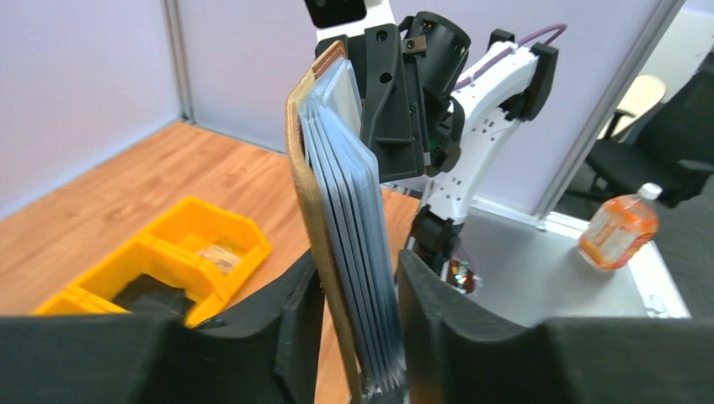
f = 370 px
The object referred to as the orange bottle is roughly 204 millimeters long.
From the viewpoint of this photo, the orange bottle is 737 millimeters away.
